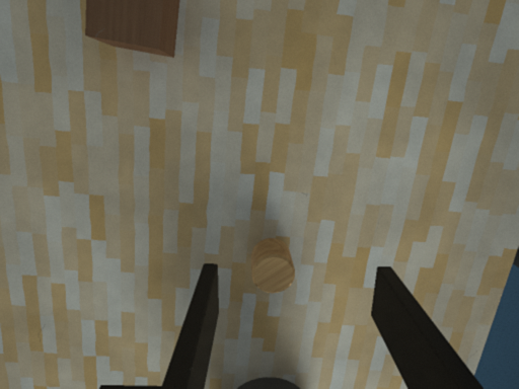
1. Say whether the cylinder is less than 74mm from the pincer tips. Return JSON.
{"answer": true}
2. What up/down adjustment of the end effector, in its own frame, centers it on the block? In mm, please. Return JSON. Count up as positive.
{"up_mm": 108}
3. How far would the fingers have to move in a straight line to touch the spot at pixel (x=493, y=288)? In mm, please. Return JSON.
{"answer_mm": 175}
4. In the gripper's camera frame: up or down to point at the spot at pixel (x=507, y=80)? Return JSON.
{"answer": "up"}
